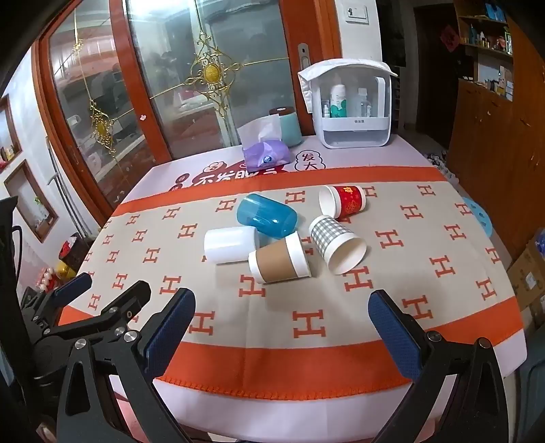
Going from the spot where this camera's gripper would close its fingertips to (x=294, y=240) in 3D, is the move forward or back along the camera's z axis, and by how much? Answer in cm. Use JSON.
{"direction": "forward", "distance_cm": 18.3}

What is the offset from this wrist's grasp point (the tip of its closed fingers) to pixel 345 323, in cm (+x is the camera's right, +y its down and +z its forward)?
(9.4, 9.8, 15.3)

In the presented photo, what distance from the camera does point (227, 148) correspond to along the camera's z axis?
2.701 feet

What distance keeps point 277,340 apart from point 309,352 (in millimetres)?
51

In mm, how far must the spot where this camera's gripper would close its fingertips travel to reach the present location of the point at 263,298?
219

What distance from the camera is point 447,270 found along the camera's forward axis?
299 millimetres

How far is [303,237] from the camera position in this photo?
414mm

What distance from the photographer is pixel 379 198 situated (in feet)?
1.514

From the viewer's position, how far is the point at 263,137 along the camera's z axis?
0.596m

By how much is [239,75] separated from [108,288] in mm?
848

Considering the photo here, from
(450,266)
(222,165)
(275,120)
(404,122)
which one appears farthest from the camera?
(404,122)

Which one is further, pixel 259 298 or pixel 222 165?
pixel 222 165

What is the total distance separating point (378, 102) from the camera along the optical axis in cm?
52.6

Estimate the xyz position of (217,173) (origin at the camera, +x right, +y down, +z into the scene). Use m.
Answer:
(-0.217, -0.204, 0.666)

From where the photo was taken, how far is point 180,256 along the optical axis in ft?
1.406

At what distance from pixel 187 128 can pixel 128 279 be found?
2.324 feet

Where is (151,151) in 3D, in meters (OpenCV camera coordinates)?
(-0.634, -0.405, 0.816)

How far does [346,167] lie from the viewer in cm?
57.4

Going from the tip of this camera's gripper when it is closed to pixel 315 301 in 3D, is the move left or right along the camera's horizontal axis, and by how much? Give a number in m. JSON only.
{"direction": "right", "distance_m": 0.052}

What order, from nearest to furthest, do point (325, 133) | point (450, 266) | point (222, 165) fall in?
1. point (450, 266)
2. point (325, 133)
3. point (222, 165)

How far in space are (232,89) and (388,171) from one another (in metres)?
0.665

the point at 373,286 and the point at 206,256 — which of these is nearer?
the point at 373,286

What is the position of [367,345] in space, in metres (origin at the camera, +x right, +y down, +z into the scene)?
(0.123, 0.160, 0.253)

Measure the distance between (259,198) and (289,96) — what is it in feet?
1.873

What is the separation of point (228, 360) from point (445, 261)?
0.424 metres

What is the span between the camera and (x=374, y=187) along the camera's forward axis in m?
0.493

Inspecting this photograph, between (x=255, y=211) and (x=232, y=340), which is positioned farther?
(x=255, y=211)
